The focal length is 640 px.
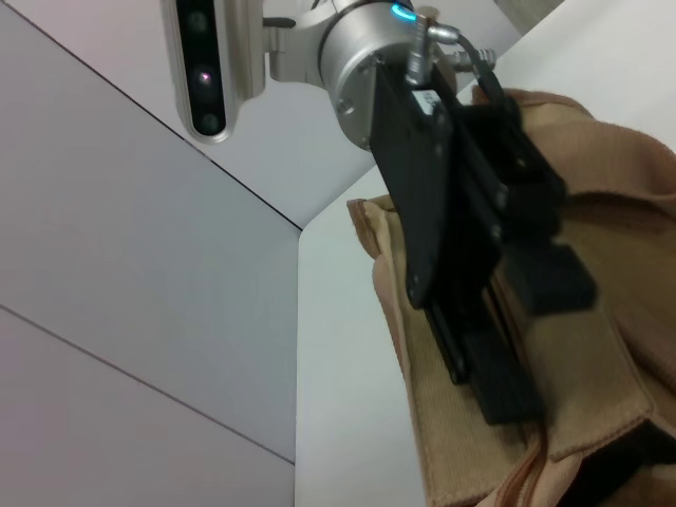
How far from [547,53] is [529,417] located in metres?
0.601

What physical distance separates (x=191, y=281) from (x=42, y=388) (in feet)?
0.757

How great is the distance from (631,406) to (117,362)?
44.7cm

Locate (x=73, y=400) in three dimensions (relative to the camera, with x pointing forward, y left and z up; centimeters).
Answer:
(49.6, 19.7, -11.1)

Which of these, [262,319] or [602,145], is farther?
[262,319]

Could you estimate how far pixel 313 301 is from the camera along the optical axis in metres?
0.794

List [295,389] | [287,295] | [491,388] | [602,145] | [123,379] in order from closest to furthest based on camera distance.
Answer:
1. [491,388]
2. [602,145]
3. [123,379]
4. [295,389]
5. [287,295]

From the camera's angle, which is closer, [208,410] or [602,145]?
[602,145]

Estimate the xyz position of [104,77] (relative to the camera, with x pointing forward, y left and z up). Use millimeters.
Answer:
(800, 280, 221)

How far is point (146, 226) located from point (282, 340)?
202 millimetres

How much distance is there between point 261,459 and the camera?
61.2 cm

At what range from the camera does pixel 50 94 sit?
698 mm

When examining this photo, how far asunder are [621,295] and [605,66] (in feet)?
1.493

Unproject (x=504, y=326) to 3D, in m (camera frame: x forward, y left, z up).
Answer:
(0.249, -0.067, -0.027)

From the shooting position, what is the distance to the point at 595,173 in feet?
0.898

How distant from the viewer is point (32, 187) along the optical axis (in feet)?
1.954

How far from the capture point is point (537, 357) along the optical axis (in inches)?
9.16

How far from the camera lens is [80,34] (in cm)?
76.6

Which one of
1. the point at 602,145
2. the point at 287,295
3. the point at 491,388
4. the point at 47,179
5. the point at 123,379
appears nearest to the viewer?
the point at 491,388

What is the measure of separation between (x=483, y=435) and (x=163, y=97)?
2.302 ft

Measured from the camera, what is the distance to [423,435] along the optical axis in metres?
0.237

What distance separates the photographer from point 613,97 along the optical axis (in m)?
0.596

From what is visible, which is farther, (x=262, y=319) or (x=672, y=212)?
(x=262, y=319)
